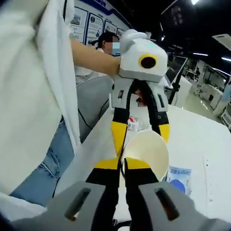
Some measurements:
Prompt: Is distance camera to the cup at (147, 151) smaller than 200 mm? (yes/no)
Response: Yes.

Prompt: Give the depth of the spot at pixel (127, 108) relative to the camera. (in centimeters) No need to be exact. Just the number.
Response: 15

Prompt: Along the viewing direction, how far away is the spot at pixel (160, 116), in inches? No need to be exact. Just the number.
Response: 6

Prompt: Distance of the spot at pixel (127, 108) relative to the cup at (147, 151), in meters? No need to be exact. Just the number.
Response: 0.07

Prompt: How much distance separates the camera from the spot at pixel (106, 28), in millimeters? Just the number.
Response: 2230

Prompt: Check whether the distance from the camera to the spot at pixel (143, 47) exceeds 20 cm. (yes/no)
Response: No.

